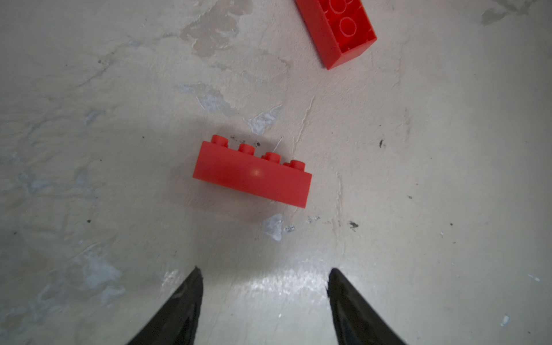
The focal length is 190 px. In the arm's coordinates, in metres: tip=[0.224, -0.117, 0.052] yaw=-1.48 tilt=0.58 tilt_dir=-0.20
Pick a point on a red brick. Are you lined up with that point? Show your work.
Red brick: at (252, 173)
Going straight down, the gripper lands at: (252, 251)
Offset right in the image ≈ -0.005 m
Offset up in the image ≈ 0.049 m
Image right, in the arm's axes = (cos(yaw), sin(yaw)) = (cos(-1.48), sin(-1.48)) = (0.091, -0.996)
Image up, in the arm's axes = (-sin(yaw), cos(yaw)) = (0.996, 0.091)
Move = offset right × image right + offset up × image up = -0.005 × (0.091, -0.996) + 0.049 × (0.996, 0.091) = (0.048, 0.009) m
Target = tip + move = (0.224, -0.117) + (0.048, 0.009) = (0.272, -0.108) m
Distance to move = √(0.048² + 0.009²) = 0.049 m
Lined up (within 0.02 m)? 0.049 ≥ 0.02, so no
